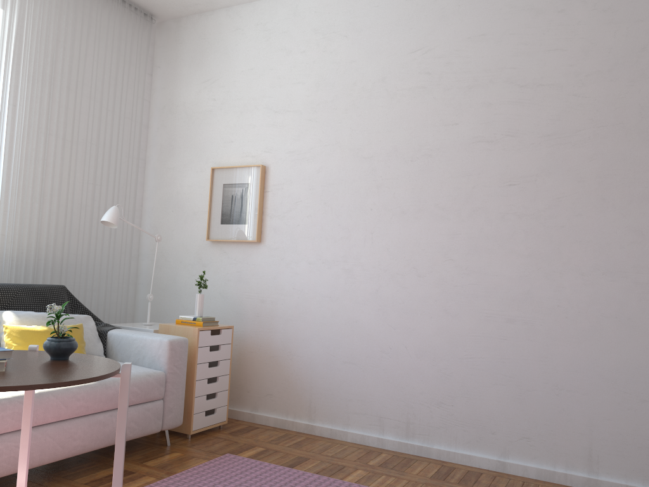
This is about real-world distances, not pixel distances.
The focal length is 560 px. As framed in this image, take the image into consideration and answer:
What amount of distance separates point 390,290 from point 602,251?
3.80ft

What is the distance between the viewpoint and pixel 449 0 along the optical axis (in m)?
3.32

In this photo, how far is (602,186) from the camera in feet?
9.44

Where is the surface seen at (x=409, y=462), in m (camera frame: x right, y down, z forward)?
(0.46, 1.14, 3.06)

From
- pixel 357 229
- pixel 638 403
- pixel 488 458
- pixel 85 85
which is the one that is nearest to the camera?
pixel 638 403

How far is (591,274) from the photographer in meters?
2.87

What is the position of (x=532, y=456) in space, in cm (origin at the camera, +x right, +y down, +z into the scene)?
(108, 106, 293)

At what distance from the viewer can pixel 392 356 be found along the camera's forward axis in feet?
10.9

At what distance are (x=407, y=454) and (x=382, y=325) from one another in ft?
2.43

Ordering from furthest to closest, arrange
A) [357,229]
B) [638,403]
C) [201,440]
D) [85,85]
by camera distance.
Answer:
[85,85], [357,229], [201,440], [638,403]

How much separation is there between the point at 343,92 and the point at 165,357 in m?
1.96

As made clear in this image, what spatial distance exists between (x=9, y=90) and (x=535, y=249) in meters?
3.14

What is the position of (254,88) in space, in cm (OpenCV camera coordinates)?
(-49, -115, 393)

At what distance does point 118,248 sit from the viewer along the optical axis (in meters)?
4.04

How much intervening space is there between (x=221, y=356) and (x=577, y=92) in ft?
8.28

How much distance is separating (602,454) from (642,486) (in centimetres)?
21

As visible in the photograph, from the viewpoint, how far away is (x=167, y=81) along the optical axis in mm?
4309

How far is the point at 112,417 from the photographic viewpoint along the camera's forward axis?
2680 mm

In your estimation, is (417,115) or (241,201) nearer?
(417,115)

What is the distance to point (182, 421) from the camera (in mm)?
3129

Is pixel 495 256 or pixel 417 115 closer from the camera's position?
pixel 495 256

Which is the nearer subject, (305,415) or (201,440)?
(201,440)

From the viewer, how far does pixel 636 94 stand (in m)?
2.84
